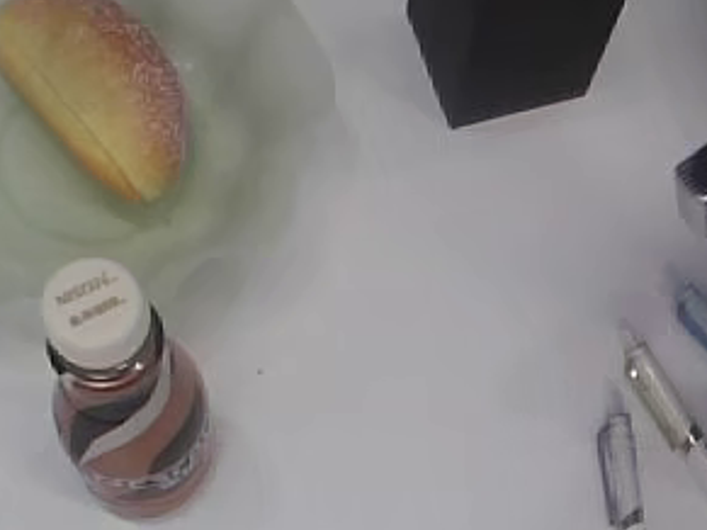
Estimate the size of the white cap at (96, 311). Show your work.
Real span ≈ 3.3 cm
Opposite edges: (88, 261), (105, 367)
Span in the image = √((105 − 88)² + (367 − 261)²) = 107 px
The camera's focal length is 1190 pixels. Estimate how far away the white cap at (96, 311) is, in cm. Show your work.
Distance = focal length × real span / span in the image = 1190 × 3.3 / 107 = 36.7 cm
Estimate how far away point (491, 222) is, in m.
0.57
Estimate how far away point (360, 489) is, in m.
0.52
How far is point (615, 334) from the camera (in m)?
0.55
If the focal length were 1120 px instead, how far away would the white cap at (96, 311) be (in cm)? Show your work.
Distance = focal length × real span / span in the image = 1120 × 3.3 / 107 = 34.5 cm
